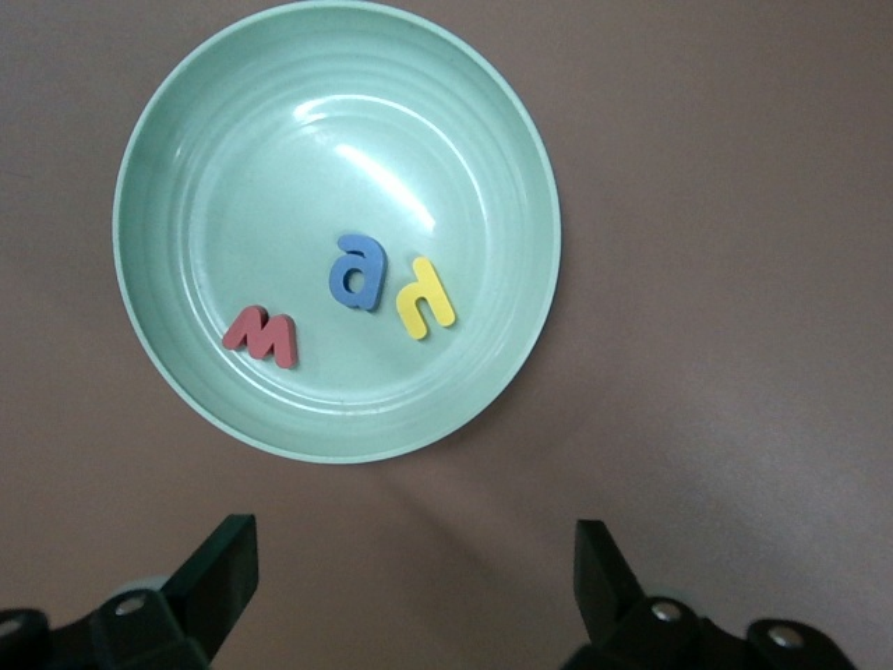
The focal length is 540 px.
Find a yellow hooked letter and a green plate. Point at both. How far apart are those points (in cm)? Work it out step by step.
Yellow hooked letter: at (426, 296), depth ≈ 24.9 cm
Green plate: at (197, 126), depth ≈ 24.8 cm
Offset in the image plane ≈ 13.2 cm
Depth offset = 24.9 − 24.8 = 0.1 cm
Straight-line distance = √(offset in the image plane² + depth offset²) = √(13.2² + 0.1²) = 13.2 cm
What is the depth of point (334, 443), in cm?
24.9
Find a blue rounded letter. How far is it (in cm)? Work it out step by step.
Location: (359, 272)
Edges: (351, 308), (363, 235)
Apparent span = √((363 − 351)² + (308 − 235)²) = 74 px
True span ≈ 3.4 cm
Depth = focal length × true span ÷ apparent span = 540 × 3.4 ÷ 74 = 24.8 cm
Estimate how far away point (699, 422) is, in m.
0.255
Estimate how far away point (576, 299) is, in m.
0.254
